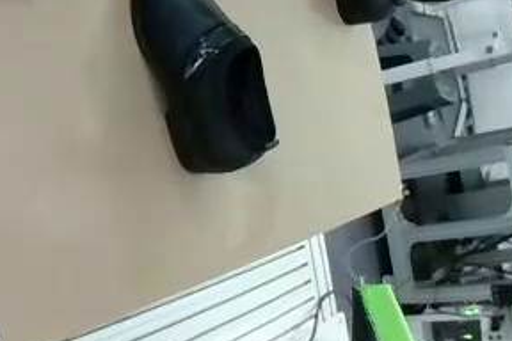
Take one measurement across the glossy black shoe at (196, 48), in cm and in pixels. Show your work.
Physical size ≈ 10.3 cm
Endpoints: (149, 65), (243, 32)
Apparent size = √((243 - 149)² + (65 - 32)²) = 100 px
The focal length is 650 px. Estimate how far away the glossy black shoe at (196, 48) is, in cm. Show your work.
Depth = focal length × physical size / apparent size = 650 × 10.3 / 100 = 67.0 cm
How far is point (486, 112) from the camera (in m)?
3.523
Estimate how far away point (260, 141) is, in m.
0.641
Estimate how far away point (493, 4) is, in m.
3.416
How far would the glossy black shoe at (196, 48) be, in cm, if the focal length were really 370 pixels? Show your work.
Depth = focal length × physical size / apparent size = 370 × 10.3 / 100 = 38.1 cm
